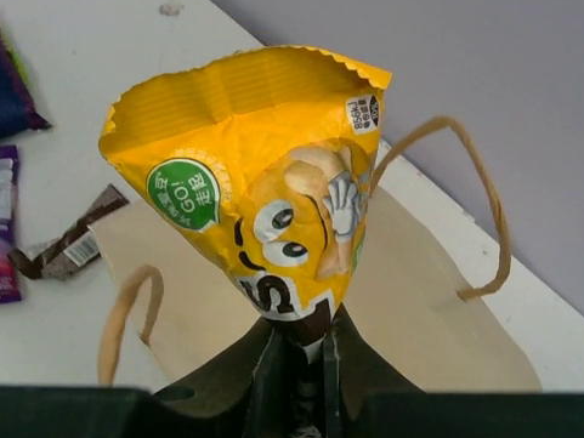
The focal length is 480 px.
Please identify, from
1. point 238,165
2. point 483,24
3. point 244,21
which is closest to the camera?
point 238,165

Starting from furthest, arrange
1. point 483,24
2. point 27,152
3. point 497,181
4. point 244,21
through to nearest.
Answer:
point 244,21 > point 27,152 > point 497,181 > point 483,24

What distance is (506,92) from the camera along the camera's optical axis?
1.396ft

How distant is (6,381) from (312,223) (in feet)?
1.535

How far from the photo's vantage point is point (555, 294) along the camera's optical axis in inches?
20.61

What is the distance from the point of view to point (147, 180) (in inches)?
3.89

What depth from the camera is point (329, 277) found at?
0.342 ft

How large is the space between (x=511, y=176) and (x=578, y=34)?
6.42 inches

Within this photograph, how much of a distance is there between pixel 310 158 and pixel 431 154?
1.601ft

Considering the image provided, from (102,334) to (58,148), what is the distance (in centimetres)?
22.4

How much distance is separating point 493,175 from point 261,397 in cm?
48.1

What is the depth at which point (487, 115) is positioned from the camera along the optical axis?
0.460 meters

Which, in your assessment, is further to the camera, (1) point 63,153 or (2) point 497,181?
(1) point 63,153

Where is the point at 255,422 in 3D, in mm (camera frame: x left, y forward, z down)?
(6, 74, 32)

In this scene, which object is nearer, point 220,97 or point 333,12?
point 220,97

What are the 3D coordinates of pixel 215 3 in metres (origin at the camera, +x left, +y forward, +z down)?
(0.104, 0.684, -0.296)

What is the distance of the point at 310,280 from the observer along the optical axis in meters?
0.103

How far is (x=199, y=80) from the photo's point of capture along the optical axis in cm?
9.8

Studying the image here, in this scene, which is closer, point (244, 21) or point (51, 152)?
point (51, 152)

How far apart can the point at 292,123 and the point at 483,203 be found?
49.1cm

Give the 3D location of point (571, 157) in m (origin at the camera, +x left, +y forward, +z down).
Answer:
(-0.252, 0.413, -0.056)

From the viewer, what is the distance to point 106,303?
0.487 meters

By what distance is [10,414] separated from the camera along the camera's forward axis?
0.034m
